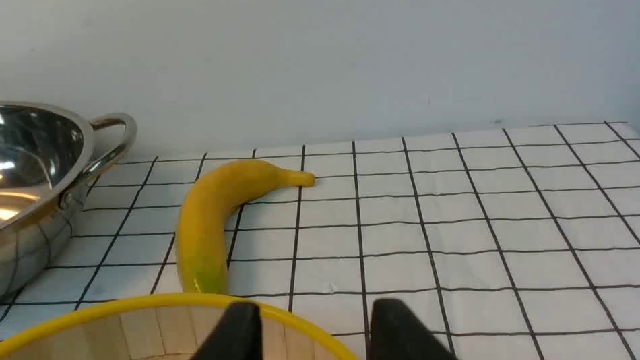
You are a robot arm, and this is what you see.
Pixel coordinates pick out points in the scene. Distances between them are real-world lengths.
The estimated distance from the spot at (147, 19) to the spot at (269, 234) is 22.8 cm.
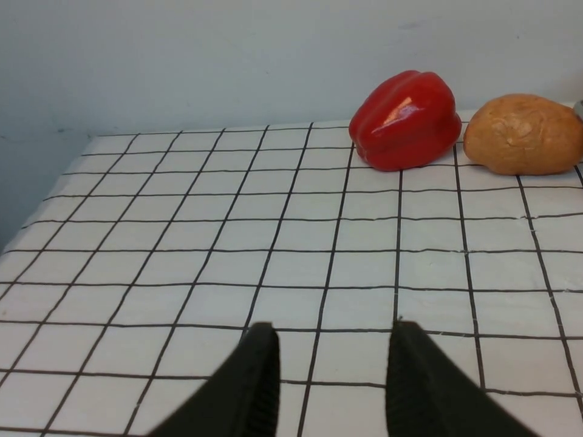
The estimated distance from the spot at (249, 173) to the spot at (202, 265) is 12.9 cm.
